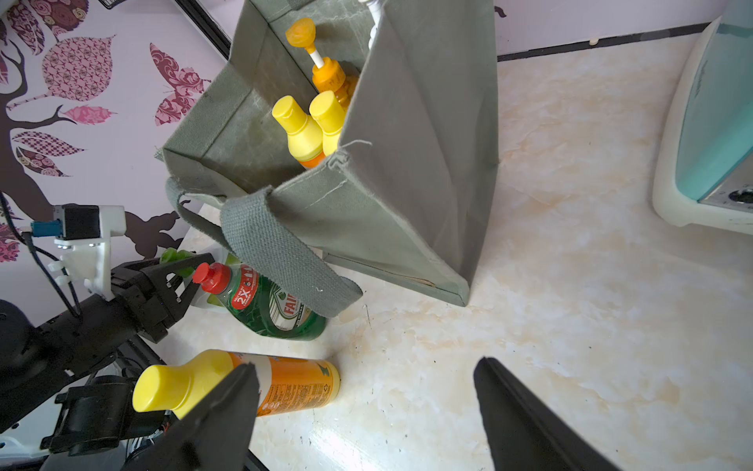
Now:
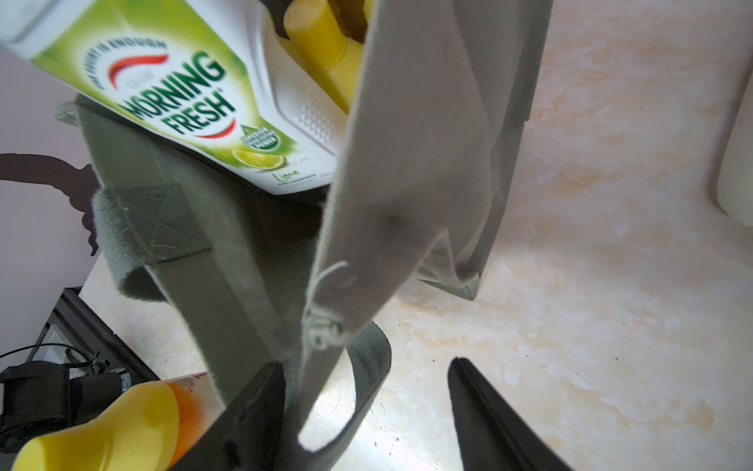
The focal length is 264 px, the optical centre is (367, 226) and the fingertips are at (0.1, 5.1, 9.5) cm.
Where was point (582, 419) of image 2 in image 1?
[567, 404]
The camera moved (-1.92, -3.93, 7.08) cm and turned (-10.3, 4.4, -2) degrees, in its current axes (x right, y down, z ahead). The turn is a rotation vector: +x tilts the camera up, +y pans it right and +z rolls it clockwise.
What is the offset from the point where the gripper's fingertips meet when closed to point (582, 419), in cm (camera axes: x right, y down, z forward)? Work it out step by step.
Match in image 1: (567, 404)
Lens distortion: small
Without the rotation = (567, 404) rotated by (10.3, -4.4, 2) degrees = (516, 341)
Shift in y = 341 − 419 = -78 px
Pixels from centre = 341 − 226 = 115 px
Depth = (focal length × move down − pixels from centre × move ahead) / shift = (264 × (-3.93) − 115 × 7.08) / (-78) = (-1037.52 − 814.2) / (-78) = -1851.72 / (-78) = 23.7 cm
Right of the camera ≈ 19.4 cm
Down from the camera ≈ 16.2 cm
Offset = (right, down, depth) − fingertips = (19.4, 16.2, 23.7) − (0.1, 5.1, 9.5) = (19.3, 11.1, 14.2) cm
Between the fingers? no
